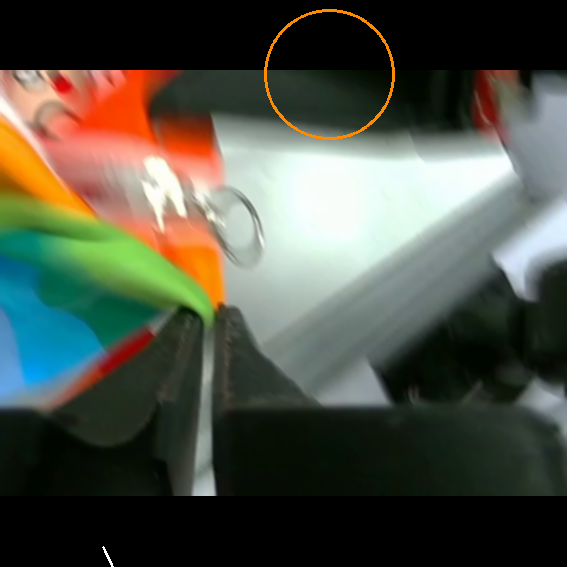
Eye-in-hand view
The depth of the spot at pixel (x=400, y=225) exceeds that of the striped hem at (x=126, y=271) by 33.8 centimeters.
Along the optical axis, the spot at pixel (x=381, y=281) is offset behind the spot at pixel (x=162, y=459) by 39.8 centimeters.
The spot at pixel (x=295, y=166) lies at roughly 43.3 centimeters from the camera.
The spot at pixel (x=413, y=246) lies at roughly 49.8 centimeters from the camera.
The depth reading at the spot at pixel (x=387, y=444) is 3.5 centimeters.
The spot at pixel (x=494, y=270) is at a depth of 56.0 centimeters.
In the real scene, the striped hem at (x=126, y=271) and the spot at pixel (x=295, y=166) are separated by 29.5 centimeters, point to point.
